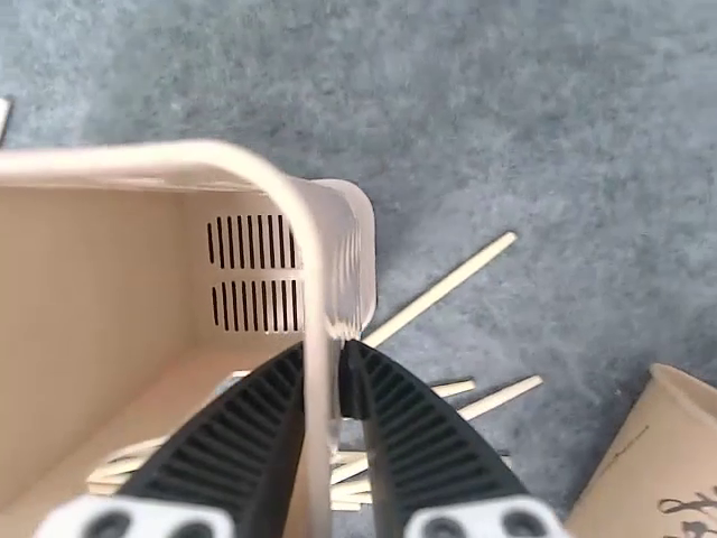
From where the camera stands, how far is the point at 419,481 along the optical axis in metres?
0.086

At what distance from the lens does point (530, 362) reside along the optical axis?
230mm

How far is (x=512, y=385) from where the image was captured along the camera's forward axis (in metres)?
0.232

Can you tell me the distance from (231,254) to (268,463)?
146 millimetres

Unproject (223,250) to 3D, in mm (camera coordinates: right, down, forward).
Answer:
(-64, -8, 222)

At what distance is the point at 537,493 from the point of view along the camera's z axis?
239mm

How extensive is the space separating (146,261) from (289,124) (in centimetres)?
8.3

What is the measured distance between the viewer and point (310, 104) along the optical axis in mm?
220

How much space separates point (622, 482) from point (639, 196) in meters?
0.117

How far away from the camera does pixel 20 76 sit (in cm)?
22.8

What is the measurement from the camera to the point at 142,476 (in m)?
0.081

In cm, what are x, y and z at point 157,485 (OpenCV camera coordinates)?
(-3.4, 3.4, 8.1)

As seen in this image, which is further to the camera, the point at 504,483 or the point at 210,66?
the point at 210,66

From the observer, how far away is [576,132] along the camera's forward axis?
213 millimetres

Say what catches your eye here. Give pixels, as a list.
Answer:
- beige slotted plastic basket [113, 304]

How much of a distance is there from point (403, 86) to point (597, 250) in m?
0.109

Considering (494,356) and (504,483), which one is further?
(494,356)
